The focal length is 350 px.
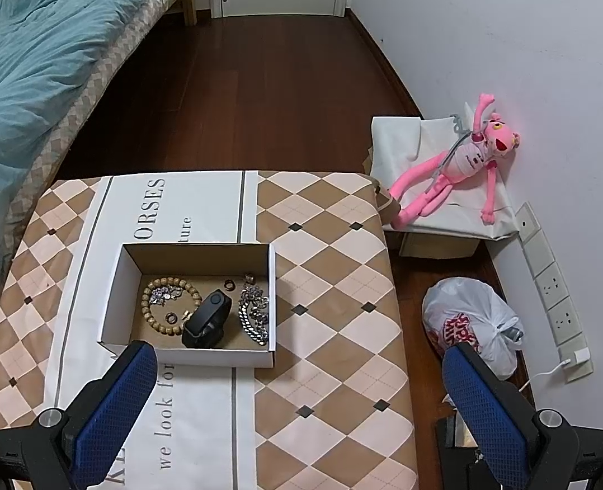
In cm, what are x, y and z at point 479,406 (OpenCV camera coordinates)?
(5.1, 4.6, 8.1)

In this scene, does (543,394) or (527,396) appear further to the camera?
(527,396)

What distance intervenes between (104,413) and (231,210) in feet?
1.392

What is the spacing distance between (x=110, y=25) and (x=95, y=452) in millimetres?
1097

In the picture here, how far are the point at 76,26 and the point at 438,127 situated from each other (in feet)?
3.667

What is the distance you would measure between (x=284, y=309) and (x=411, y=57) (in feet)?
4.373

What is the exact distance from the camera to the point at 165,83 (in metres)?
1.459

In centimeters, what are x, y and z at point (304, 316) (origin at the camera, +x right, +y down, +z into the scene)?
(0.4, 8.5, 40.1)

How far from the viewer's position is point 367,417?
33.7 centimetres

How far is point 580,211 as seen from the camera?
0.545 meters

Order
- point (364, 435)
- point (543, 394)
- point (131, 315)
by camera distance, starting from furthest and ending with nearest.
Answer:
1. point (543, 394)
2. point (131, 315)
3. point (364, 435)

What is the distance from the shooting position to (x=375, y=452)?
12.39 inches

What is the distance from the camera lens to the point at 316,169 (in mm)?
1177

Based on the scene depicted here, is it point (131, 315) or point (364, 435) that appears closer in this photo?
point (364, 435)

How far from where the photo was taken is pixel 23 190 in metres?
0.499

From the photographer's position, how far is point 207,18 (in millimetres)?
1981

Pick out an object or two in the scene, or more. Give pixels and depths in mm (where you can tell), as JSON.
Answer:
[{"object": "open cardboard box", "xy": [116, 290], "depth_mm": 340}, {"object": "black watch", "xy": [206, 321], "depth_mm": 336}, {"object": "wooden bead bracelet", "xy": [169, 297]}, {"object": "pink plush toy", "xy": [460, 159], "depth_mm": 819}, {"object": "white plastic bag", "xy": [472, 321], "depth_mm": 686}, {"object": "silver chain", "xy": [254, 315]}]

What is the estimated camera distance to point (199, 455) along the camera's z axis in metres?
0.303
